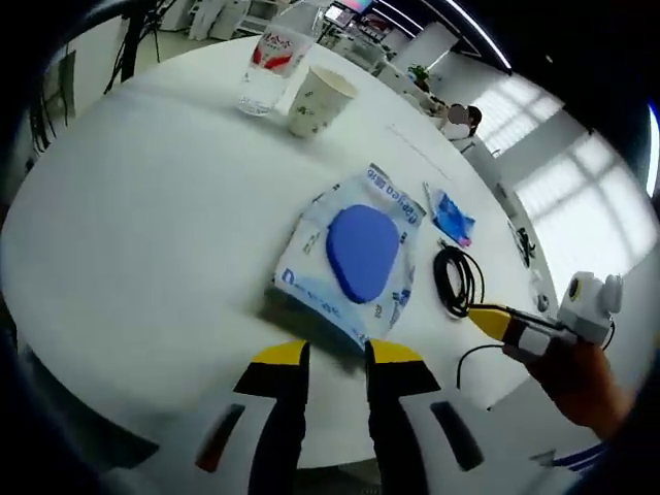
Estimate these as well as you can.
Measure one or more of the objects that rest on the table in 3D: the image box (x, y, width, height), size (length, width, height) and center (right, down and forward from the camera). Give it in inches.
- white blue wipes package: [273, 164, 153, 187], [7.9, 5.2, 1.0], [1.6, -0.1, 8.2] in

